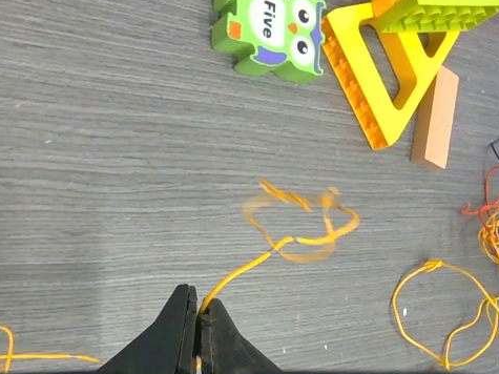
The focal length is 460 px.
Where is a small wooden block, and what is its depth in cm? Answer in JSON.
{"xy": [435, 117], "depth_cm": 33.6}
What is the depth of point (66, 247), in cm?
22.3
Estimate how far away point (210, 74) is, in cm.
26.1
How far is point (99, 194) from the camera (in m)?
0.231
